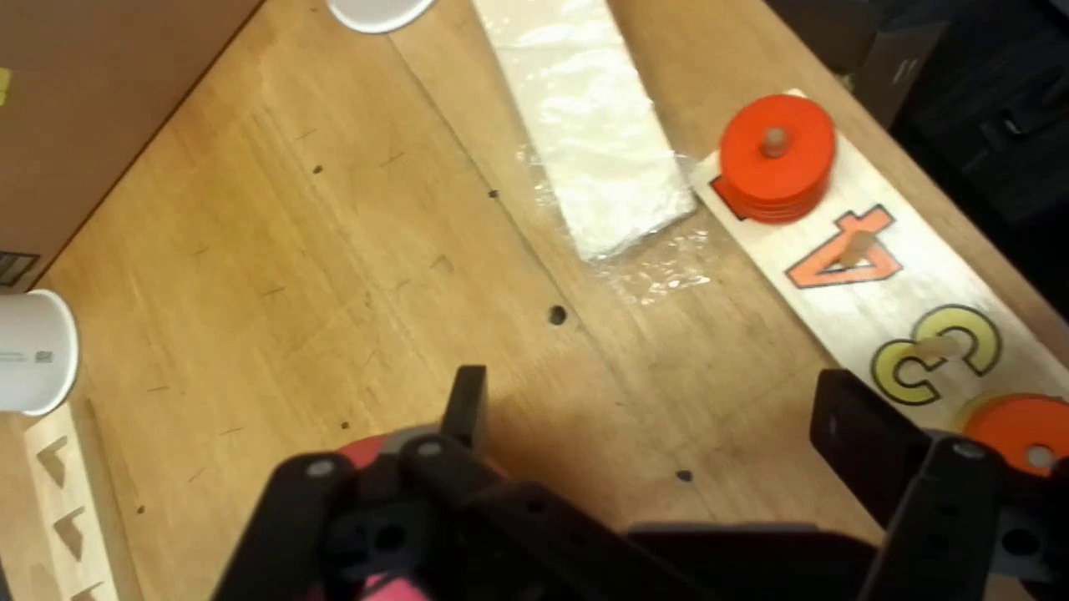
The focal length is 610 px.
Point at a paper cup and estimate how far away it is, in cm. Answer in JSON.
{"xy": [33, 347], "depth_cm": 41.0}
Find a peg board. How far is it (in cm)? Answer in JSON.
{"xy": [877, 304], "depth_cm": 22.4}
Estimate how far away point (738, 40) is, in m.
0.260
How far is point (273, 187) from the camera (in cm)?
35.7
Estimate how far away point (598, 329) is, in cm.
27.7
